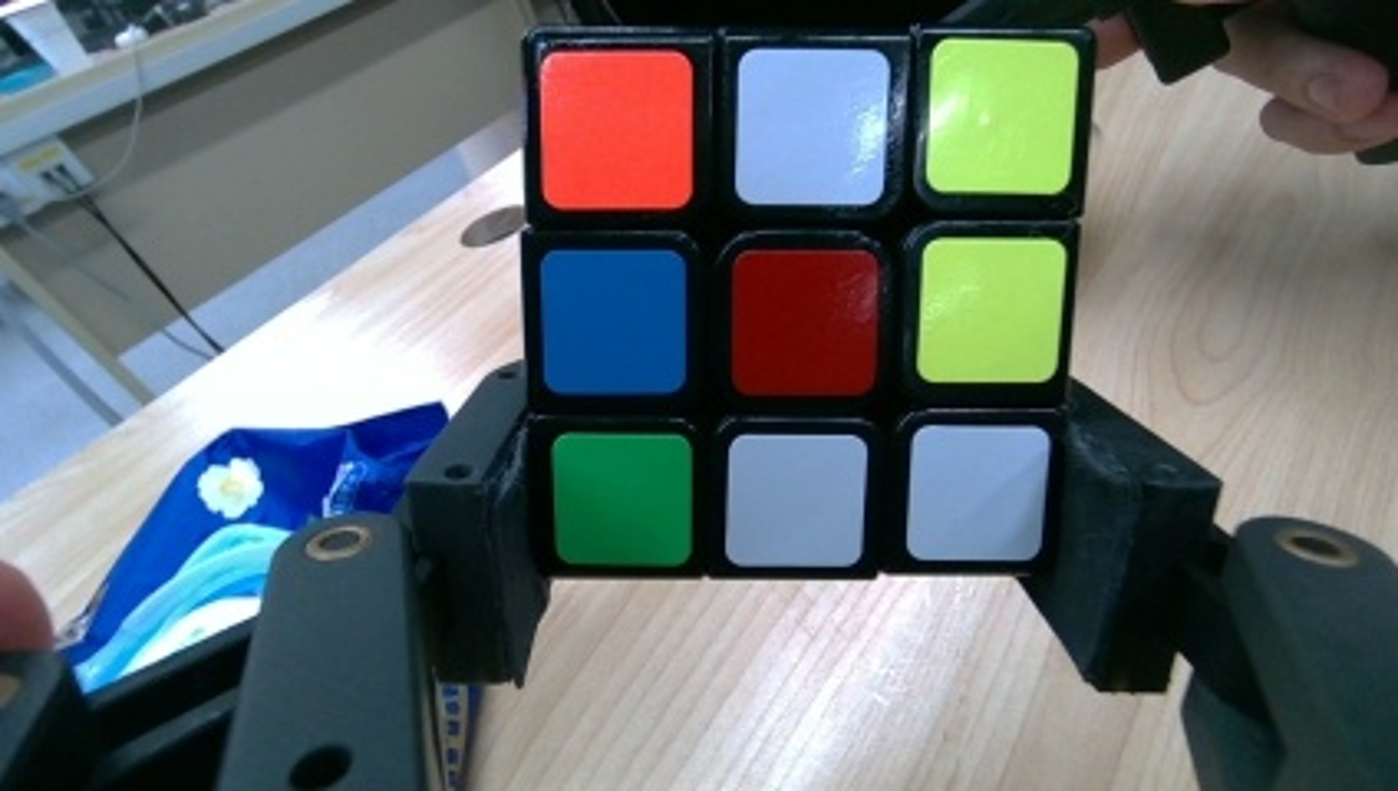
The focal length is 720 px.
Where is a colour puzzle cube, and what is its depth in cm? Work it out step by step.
Pixel: (802, 189)
Edge pixels: (525, 301), (1069, 301)
Size in the image = 1069 - 525 = 544 px
True size ~ 6.0 cm
Depth = focal length * true size / size in the image = 720 * 6.0 / 544 = 7.9 cm
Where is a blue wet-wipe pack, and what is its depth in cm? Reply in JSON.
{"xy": [275, 479], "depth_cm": 25.3}
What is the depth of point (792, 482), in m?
0.08
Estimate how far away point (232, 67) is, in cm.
129.1
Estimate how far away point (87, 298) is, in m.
1.21
